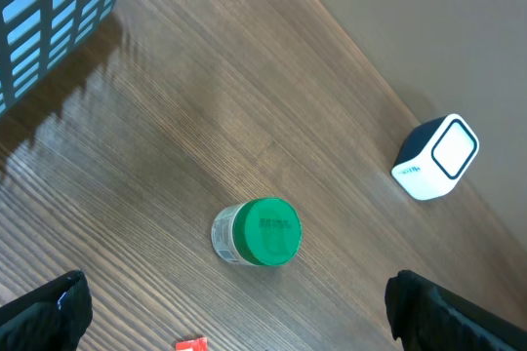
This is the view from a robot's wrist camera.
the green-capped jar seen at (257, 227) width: 0.06 meters
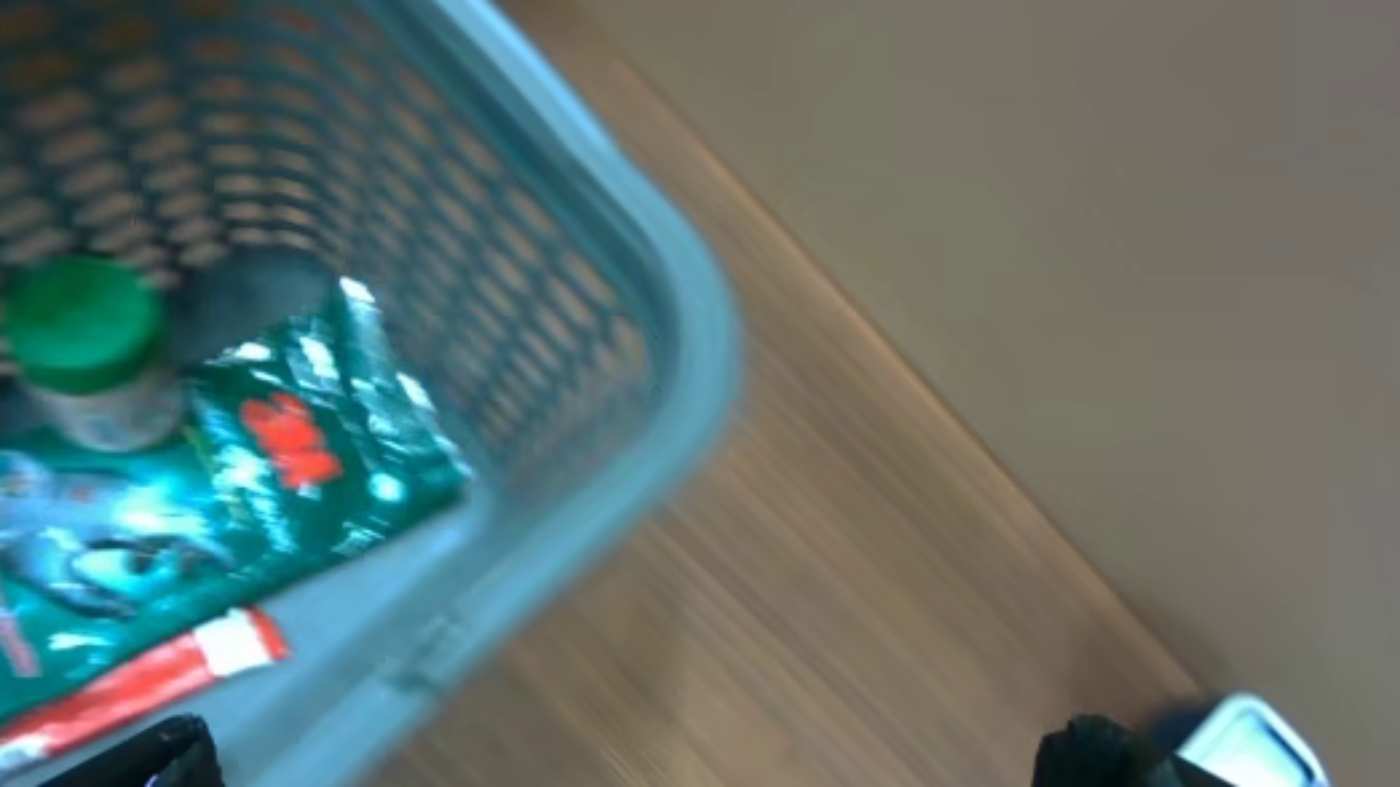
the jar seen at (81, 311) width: 0.06 meters
